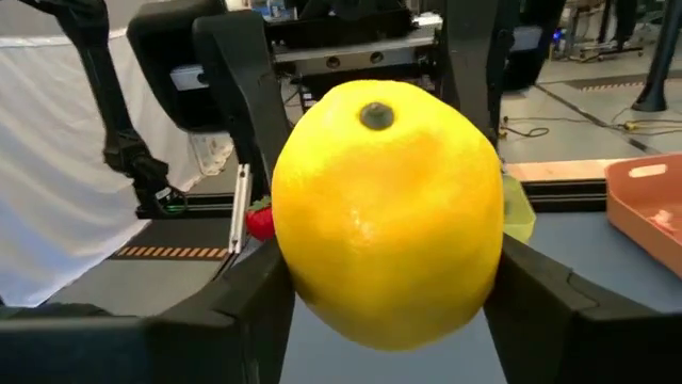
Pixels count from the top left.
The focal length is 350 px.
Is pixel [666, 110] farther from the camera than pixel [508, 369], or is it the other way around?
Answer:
pixel [666, 110]
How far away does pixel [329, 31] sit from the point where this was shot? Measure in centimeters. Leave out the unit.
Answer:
15.2
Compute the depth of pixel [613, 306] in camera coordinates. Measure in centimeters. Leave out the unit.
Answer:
6.0
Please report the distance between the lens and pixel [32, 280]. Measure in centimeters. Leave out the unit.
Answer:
164.3
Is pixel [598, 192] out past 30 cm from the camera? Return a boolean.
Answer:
true
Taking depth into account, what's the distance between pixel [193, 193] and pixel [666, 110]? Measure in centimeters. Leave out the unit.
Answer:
364.9
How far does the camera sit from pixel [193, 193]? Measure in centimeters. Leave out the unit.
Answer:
71.5
